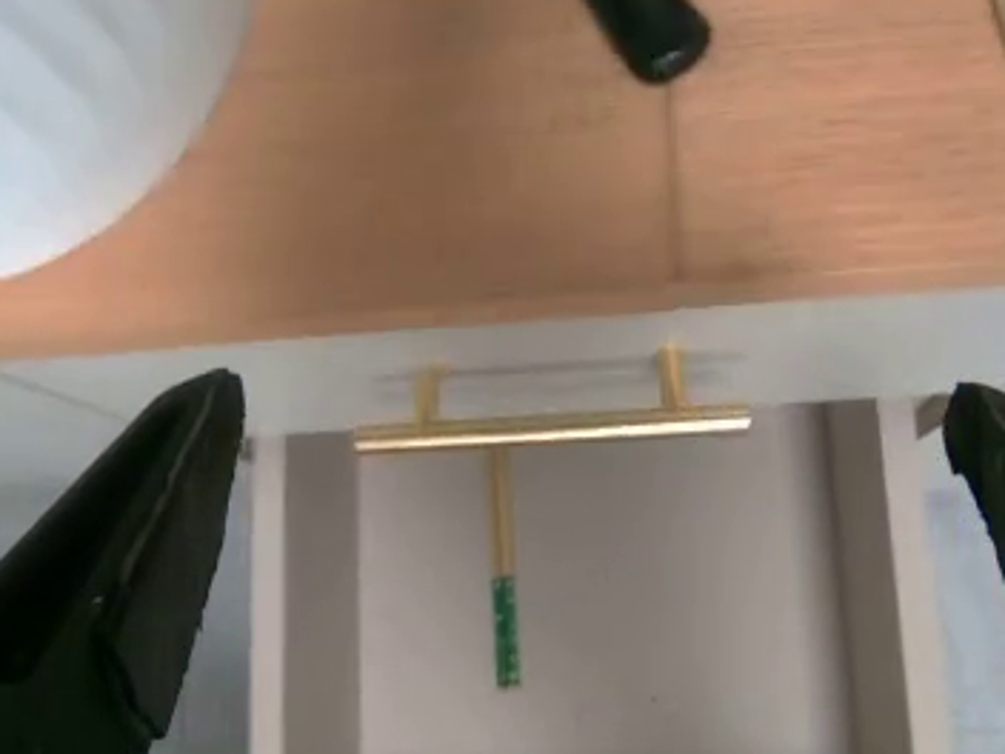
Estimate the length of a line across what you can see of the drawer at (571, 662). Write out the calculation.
Real size ≈ 33.7 cm
Edge pixels: (252, 662), (940, 662)
Size in pixels = 940 - 252 = 688 px
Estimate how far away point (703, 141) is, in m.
0.237
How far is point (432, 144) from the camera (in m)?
0.248
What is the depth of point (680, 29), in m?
0.228
